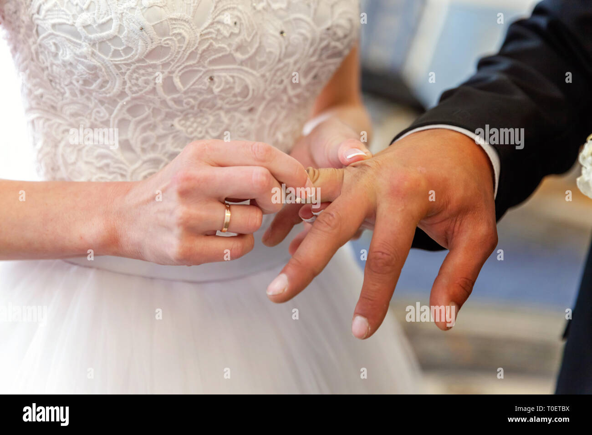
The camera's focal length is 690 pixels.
* **the white shirt cuff located at x=476, y=139 camera depth:** 0.50 m.
